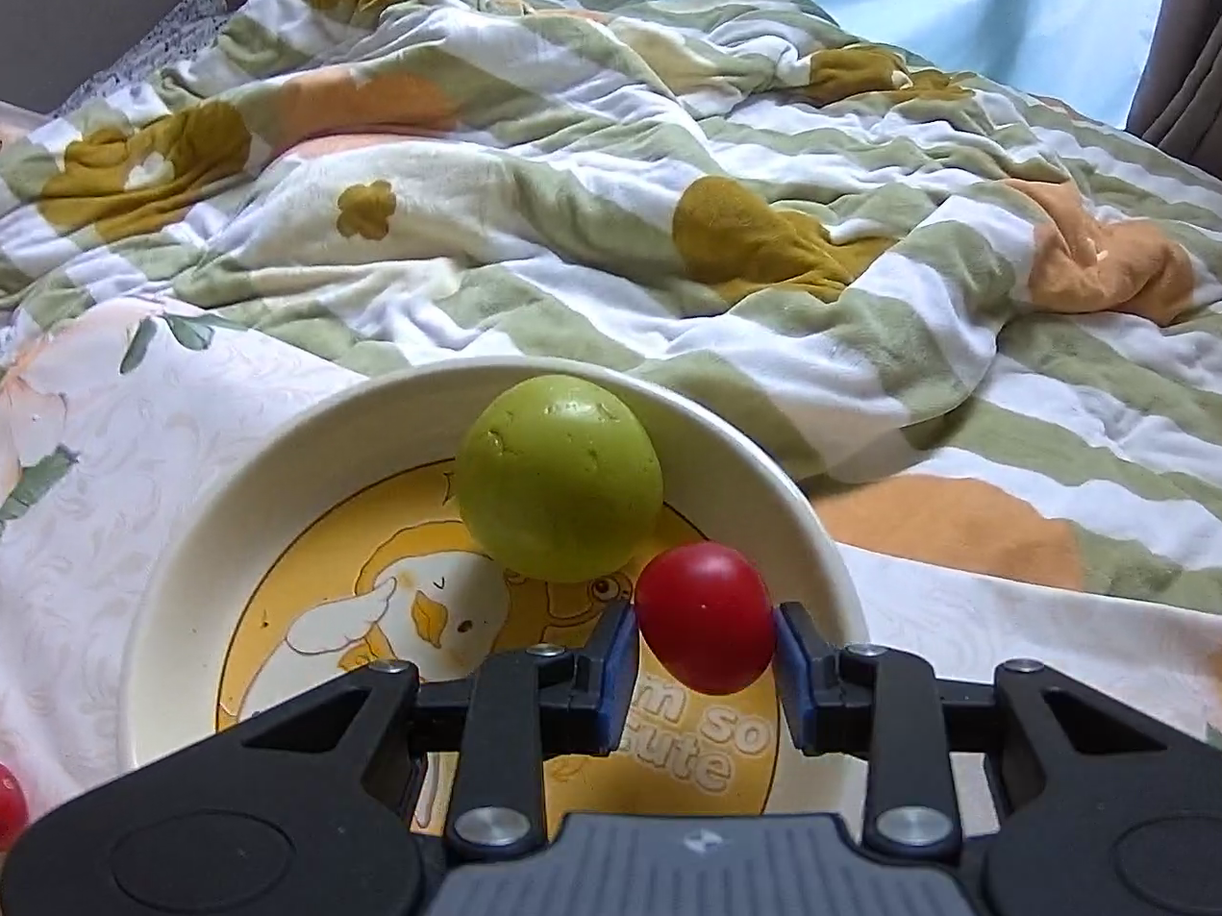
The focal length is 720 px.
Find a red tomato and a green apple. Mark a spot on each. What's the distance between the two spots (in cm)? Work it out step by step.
Red tomato: at (706, 617), depth ≈ 12.9 cm
Green apple: at (559, 478), depth ≈ 17.0 cm
Gap across the image ≈ 4.2 cm
Depth gap = 17.0 - 12.9 = 4.1 cm
Total distance = √(gap across the image² + depth gap²) = √(4.2² + 4.1²) = 5.9 cm
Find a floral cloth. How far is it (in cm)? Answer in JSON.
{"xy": [86, 434], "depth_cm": 22.9}
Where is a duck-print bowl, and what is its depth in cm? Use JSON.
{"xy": [211, 531], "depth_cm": 17.3}
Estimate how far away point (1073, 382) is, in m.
0.539
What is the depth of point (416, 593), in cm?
19.2
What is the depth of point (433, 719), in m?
0.085
